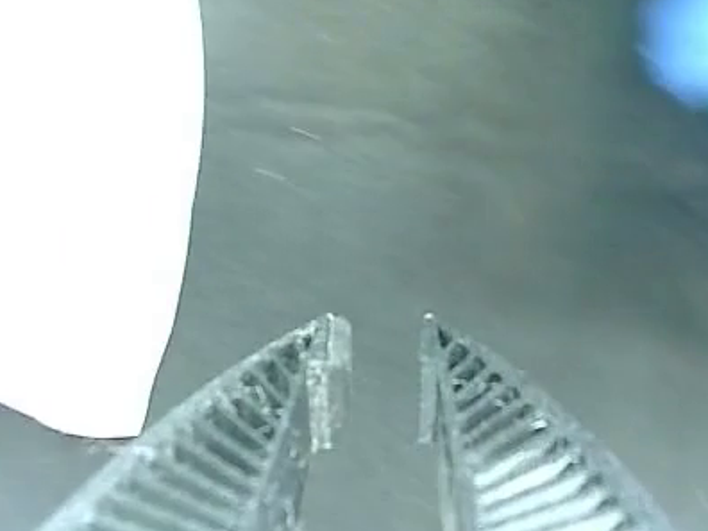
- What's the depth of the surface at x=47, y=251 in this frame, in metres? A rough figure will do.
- around 0.20 m
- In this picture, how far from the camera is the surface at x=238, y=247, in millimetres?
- around 205 mm
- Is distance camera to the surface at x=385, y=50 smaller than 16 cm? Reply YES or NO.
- NO
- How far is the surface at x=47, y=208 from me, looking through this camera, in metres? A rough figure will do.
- around 0.20 m
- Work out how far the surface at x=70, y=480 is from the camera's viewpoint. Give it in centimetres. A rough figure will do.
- around 21 cm
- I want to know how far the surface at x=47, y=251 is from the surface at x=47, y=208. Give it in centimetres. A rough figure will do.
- around 1 cm
